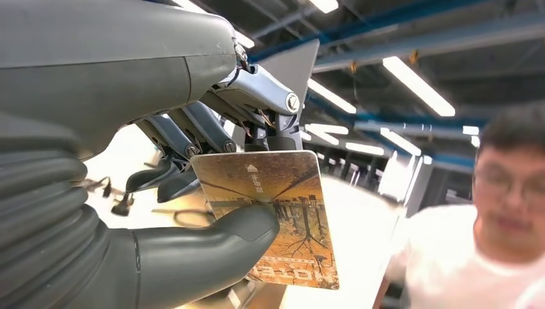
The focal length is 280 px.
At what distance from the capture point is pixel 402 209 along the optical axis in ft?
1.728

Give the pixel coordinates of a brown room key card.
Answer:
[283,212]
